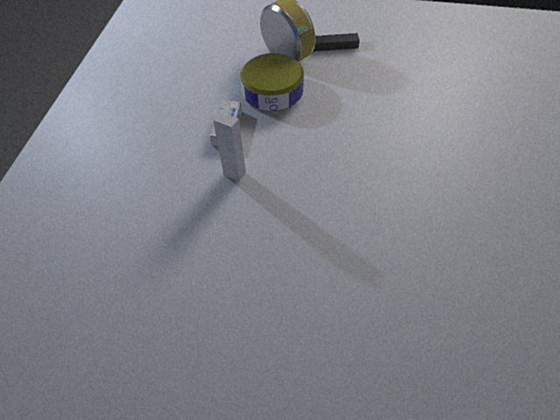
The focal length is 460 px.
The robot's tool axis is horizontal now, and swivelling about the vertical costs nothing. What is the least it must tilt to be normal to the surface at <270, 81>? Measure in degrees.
90
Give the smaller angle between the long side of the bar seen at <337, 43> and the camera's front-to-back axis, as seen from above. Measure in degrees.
87
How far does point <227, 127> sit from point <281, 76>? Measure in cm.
16.3
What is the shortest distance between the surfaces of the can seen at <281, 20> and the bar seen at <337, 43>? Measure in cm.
1.4
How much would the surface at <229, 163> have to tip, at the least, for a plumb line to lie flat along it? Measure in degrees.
0
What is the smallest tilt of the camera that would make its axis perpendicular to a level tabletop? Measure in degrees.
35
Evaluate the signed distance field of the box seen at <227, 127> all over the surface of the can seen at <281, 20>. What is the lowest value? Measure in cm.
18.8
